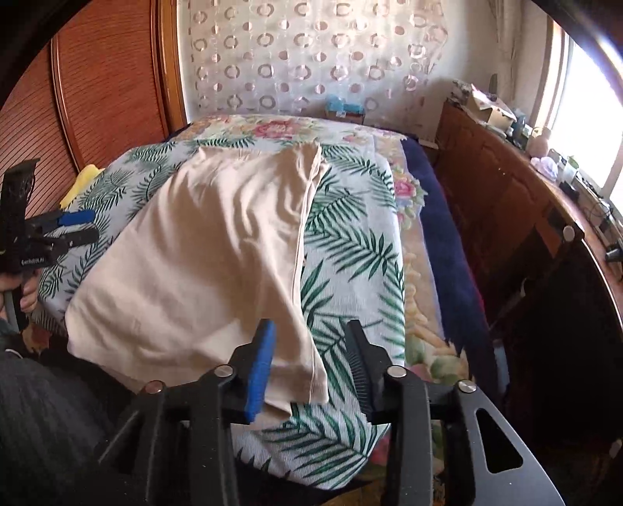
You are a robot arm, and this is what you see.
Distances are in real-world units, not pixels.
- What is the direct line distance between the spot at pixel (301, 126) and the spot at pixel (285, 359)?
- Approximately 132.3 centimeters
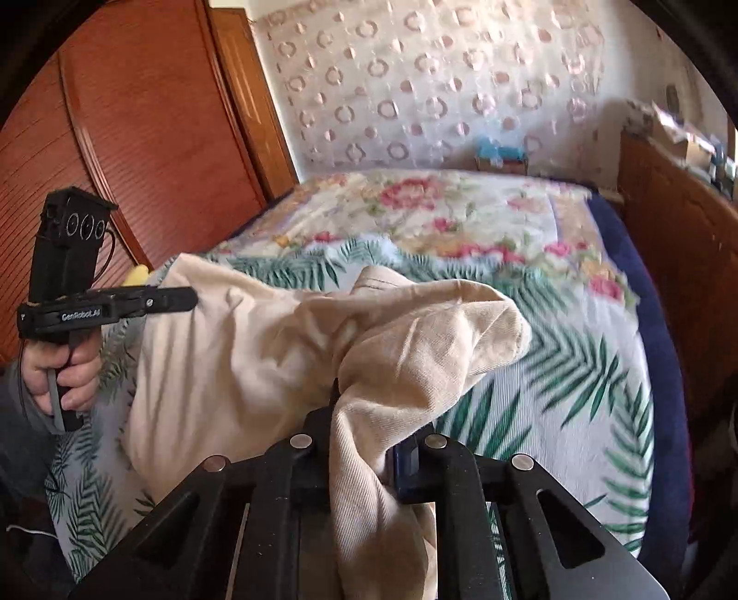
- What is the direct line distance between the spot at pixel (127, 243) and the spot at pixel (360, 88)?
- Approximately 161.9 centimeters
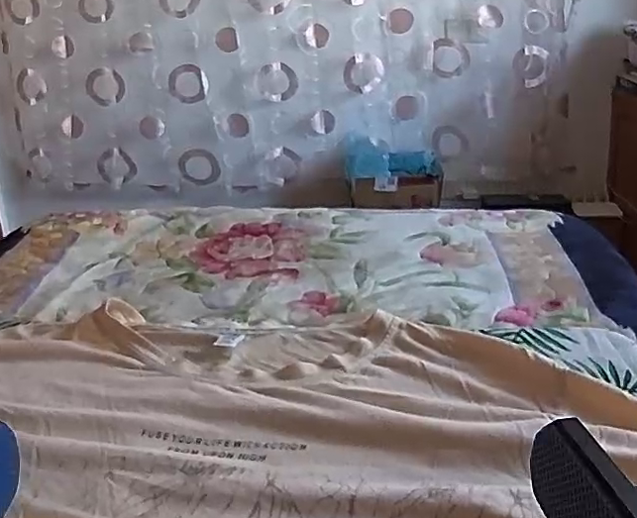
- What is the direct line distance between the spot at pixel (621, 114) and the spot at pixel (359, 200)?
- Approximately 98.9 centimeters
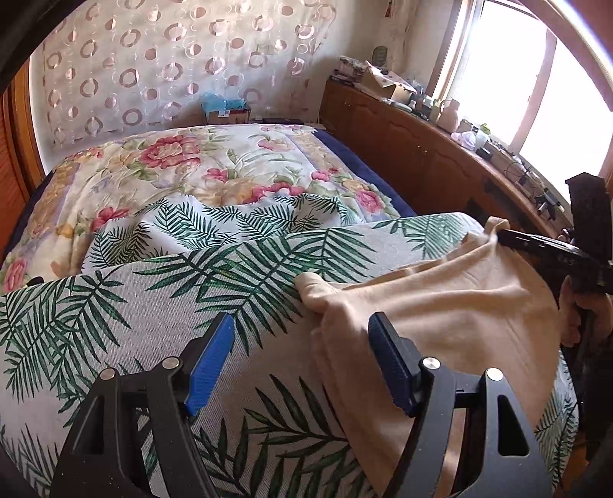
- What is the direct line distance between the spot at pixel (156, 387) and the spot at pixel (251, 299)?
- Approximately 9.2 centimeters
